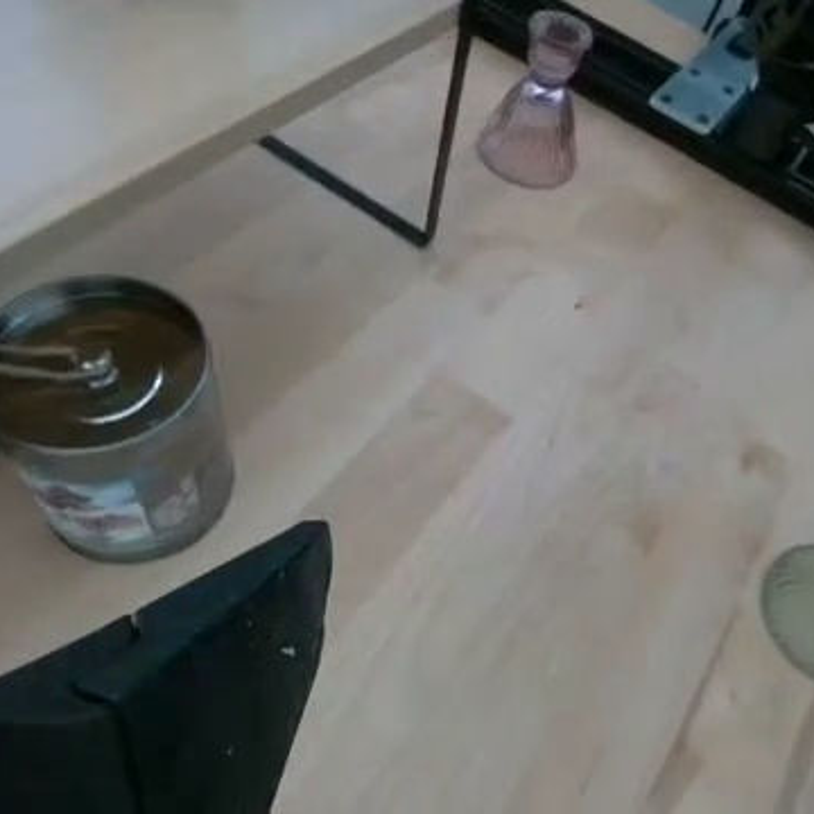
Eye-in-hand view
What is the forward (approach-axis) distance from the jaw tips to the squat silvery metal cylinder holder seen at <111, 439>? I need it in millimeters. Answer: 121 millimeters
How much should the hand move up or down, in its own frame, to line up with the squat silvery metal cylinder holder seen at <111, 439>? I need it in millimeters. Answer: 32 millimeters down
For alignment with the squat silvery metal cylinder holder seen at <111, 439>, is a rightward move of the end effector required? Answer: Nope
